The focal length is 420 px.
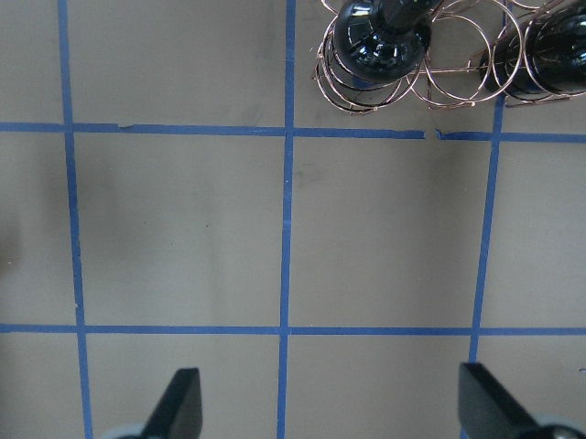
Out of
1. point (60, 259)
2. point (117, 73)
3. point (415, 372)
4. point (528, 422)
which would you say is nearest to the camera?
point (528, 422)

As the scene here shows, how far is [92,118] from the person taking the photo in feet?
1.53

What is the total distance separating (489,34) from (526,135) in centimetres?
12.2

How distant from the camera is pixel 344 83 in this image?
40.1 centimetres

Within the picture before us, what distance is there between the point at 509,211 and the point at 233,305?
35.0cm

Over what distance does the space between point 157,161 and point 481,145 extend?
0.37 meters

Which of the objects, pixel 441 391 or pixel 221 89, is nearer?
pixel 221 89

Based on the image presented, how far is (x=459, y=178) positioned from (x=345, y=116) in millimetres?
152

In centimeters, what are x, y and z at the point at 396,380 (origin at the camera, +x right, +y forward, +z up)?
(12.6, 53.8, -20.8)

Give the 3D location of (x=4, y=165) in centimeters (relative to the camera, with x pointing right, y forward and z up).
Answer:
(-33.1, 47.4, 5.8)

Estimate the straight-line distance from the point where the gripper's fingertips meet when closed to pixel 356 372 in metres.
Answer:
0.40

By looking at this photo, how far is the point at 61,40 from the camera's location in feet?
1.48

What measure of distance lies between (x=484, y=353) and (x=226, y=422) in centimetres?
34.0

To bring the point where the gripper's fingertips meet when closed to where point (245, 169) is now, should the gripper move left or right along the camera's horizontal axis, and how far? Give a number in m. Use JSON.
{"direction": "left", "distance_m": 0.071}

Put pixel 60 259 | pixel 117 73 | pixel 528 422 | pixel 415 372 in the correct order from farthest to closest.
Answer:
pixel 415 372, pixel 60 259, pixel 117 73, pixel 528 422

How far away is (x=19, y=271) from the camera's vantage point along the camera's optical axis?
1.629 ft

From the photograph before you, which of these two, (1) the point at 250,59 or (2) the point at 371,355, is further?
(2) the point at 371,355

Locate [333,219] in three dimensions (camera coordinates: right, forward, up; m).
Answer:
(0.042, 0.498, -0.004)

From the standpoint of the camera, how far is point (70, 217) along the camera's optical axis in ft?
1.60

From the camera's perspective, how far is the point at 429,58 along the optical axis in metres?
0.47

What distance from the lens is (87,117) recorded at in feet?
1.53

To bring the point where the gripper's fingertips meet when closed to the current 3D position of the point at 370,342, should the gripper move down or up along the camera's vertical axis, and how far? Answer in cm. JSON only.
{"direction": "down", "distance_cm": 9.7}

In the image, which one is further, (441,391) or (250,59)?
(441,391)

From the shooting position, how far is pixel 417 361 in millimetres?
534

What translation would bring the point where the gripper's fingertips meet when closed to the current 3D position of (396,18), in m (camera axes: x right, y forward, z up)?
(0.049, 0.098, 0.181)

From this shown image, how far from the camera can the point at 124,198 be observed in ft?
1.59

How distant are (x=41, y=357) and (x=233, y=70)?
41.6cm
